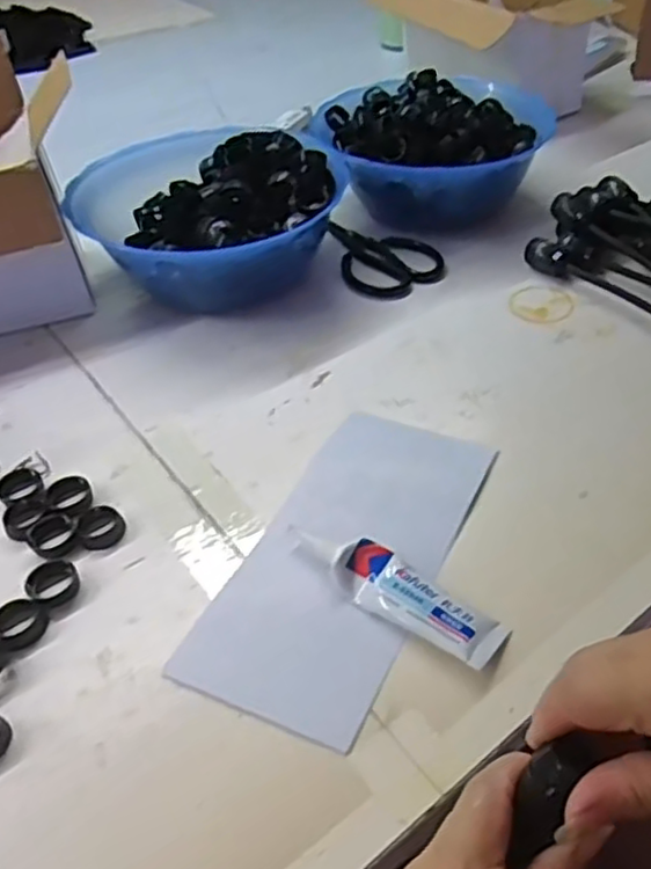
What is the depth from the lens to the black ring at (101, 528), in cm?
48.6
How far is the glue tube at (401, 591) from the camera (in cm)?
44.2
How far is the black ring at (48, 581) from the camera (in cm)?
45.2
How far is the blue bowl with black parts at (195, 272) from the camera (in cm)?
67.9
